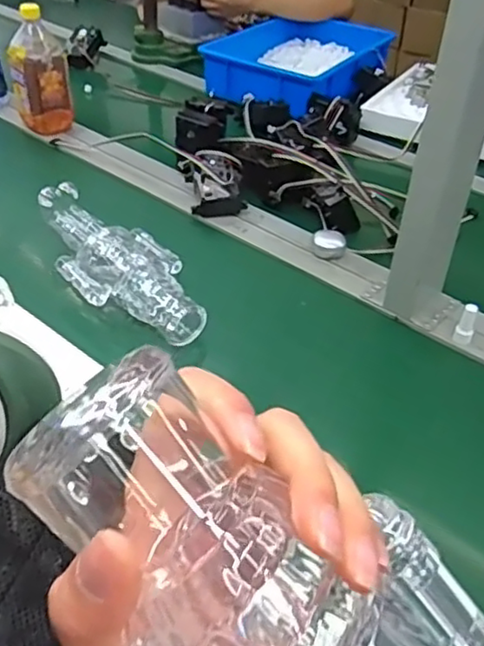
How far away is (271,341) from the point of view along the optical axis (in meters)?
1.056

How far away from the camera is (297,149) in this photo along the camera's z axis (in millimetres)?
997

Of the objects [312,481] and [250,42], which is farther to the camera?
[250,42]

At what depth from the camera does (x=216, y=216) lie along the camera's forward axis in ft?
3.108

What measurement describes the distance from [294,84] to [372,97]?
0.163m

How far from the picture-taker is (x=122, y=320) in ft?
2.625

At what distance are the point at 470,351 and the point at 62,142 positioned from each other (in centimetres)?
76.1

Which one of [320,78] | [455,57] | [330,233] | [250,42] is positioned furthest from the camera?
[250,42]

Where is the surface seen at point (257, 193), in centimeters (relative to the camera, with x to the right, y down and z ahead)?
(2.4, -20.2, 100.0)

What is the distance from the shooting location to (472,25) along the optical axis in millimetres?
574

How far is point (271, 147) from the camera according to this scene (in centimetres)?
100.0

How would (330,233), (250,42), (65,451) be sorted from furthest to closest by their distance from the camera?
(250,42) > (330,233) > (65,451)

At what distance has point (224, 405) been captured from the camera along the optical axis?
0.190 meters

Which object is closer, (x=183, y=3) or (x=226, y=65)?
(x=226, y=65)

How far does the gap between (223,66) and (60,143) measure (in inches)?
14.51

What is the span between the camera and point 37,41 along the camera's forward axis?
1.059 m

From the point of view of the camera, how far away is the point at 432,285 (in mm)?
791

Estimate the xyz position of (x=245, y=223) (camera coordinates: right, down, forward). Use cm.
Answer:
(0.4, -14.6, 94.5)

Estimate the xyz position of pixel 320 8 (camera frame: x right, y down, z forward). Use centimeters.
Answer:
(18.2, -72.9, 147.9)

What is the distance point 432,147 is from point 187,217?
0.421 metres

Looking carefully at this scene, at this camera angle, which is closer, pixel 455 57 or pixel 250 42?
pixel 455 57

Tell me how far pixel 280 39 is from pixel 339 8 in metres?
0.155

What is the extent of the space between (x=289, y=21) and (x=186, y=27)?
0.789 ft
